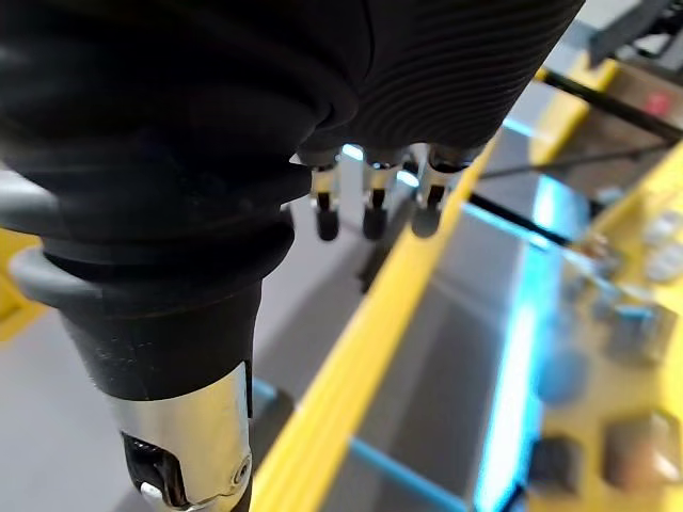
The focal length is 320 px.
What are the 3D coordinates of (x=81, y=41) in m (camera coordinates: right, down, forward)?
(-0.033, -0.029, 0.041)

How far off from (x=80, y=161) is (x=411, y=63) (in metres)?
0.07

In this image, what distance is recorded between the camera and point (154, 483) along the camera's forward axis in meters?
0.08

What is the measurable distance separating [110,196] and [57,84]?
0.051 feet

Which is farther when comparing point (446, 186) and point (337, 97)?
point (446, 186)

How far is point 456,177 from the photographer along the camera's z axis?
5.41 inches

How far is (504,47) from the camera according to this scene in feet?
0.22

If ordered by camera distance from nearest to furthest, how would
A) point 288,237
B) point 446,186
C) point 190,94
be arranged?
point 190,94
point 288,237
point 446,186

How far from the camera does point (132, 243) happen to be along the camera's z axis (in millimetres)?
55

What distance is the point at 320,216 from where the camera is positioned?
177 millimetres

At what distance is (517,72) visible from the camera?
7.4cm

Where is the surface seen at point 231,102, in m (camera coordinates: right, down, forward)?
(-0.016, -0.026, 0.050)

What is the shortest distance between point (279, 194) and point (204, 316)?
0.098 ft

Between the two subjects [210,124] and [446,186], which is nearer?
[210,124]

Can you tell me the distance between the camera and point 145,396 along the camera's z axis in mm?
73

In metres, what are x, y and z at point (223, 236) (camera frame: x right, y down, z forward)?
(-0.021, -0.006, 0.062)

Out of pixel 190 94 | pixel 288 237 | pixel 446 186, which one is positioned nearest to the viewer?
pixel 190 94

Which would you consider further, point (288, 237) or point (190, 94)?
point (288, 237)

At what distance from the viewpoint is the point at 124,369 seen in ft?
0.22

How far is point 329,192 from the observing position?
166mm

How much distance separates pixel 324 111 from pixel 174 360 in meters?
0.06

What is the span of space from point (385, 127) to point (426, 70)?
20 millimetres

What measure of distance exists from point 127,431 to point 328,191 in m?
0.13
